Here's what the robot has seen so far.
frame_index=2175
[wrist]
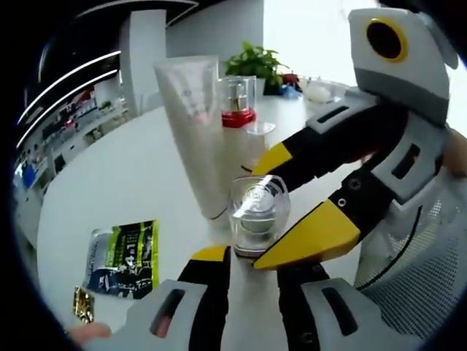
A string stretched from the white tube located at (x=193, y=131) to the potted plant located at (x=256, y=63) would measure 90.4 cm.
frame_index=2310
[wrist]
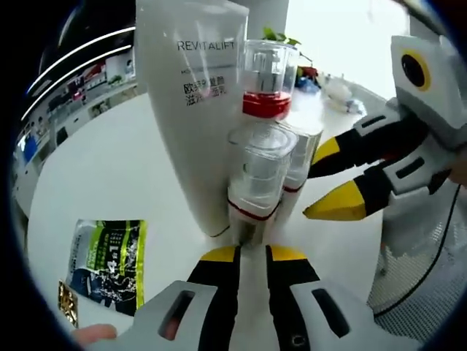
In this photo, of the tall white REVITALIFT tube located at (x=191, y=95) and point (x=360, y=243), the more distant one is point (x=360, y=243).
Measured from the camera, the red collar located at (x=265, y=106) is 8.4 cm away.
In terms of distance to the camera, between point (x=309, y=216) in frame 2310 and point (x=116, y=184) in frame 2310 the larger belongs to point (x=116, y=184) in frame 2310.
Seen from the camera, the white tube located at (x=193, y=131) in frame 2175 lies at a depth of 10.2 cm.
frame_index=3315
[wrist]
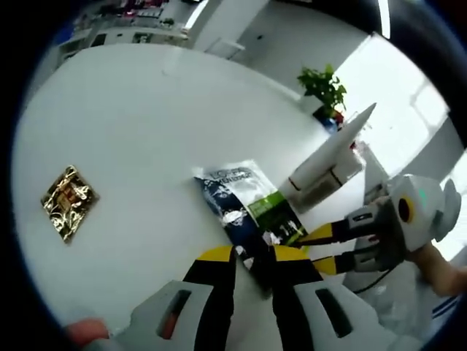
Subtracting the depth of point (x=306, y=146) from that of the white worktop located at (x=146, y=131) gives -27.0 cm.
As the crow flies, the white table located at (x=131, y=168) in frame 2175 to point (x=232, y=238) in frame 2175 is 31.4 cm.
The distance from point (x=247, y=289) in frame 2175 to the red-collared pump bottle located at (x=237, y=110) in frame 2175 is 18.1 cm.
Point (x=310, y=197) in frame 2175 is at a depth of 23.0 cm.
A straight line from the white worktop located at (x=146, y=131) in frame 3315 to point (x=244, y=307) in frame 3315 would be 23.3 cm long.
